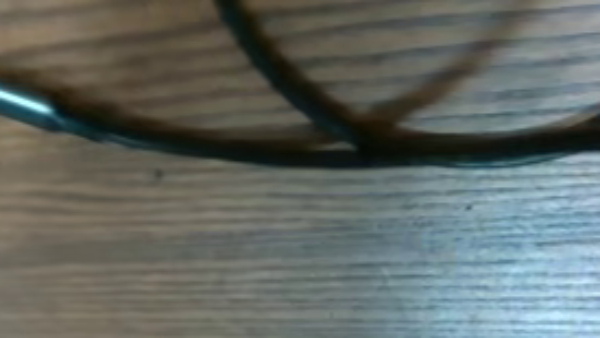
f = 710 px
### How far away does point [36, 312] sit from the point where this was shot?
Around 0.220 metres.

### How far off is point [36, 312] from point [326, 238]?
My estimate is 0.101 metres.

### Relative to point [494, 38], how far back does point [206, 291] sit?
Something like 0.042 metres.

